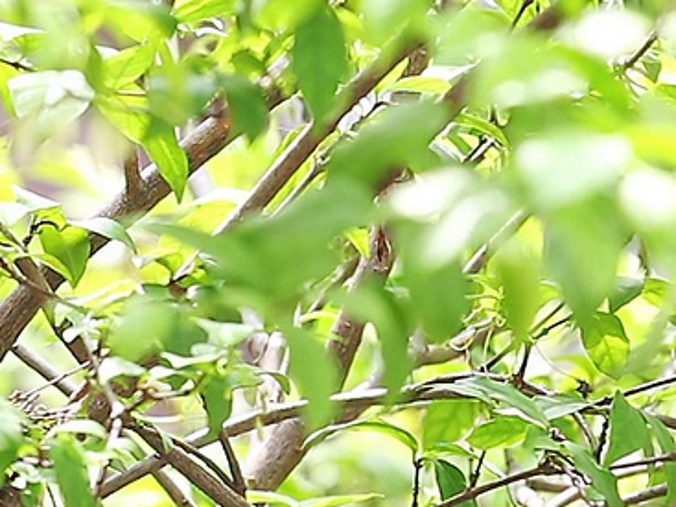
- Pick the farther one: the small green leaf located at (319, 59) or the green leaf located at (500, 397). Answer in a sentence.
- Looking at the small green leaf located at (319, 59) and the green leaf located at (500, 397), the one further back is the green leaf.
